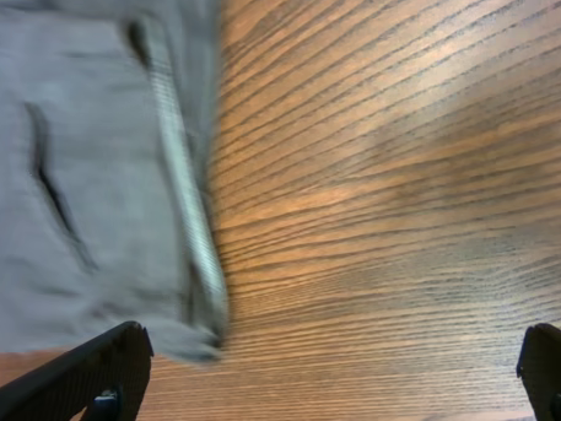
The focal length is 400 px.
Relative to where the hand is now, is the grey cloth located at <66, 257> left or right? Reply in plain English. To line up with the grey cloth located at <66, 257>, the gripper must shift left.
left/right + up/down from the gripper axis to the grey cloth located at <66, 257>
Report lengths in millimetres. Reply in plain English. The in-plane displacement from the gripper axis to the grey cloth located at <66, 257> amounts to 212 millimetres left and 100 millimetres down.
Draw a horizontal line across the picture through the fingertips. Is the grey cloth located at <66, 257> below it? No.
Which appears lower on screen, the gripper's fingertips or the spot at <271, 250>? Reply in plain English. In the picture, the gripper's fingertips appear lower than the spot at <271, 250>.
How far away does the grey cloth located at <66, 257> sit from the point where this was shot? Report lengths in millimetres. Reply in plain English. The depth at the grey cloth located at <66, 257> is 310 millimetres.
